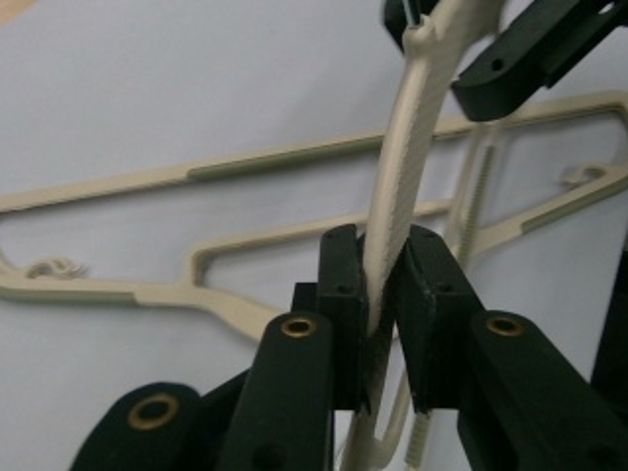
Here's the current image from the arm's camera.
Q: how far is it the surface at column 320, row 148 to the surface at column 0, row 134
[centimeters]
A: 22.7
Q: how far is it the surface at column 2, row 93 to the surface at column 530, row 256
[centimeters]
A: 38.2
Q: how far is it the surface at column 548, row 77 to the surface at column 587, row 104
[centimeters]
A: 19.7
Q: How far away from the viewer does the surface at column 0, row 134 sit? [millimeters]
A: 304
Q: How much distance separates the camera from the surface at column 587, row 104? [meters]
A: 0.265
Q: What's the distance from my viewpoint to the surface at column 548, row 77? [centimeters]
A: 10.9
